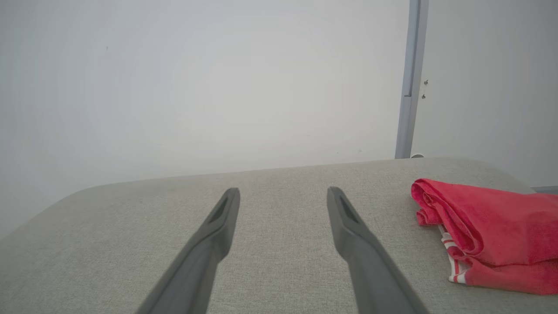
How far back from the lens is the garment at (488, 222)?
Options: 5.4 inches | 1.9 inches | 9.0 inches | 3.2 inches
9.0 inches
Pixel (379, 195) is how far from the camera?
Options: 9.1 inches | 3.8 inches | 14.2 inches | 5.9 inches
14.2 inches
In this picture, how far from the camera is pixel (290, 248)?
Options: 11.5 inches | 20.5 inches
11.5 inches
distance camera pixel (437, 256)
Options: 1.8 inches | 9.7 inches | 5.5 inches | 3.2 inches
9.7 inches
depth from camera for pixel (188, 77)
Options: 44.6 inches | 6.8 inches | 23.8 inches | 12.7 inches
23.8 inches
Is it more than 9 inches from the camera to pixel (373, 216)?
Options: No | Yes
Yes
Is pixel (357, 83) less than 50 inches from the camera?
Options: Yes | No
Yes
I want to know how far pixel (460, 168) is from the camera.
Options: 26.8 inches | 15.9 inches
15.9 inches
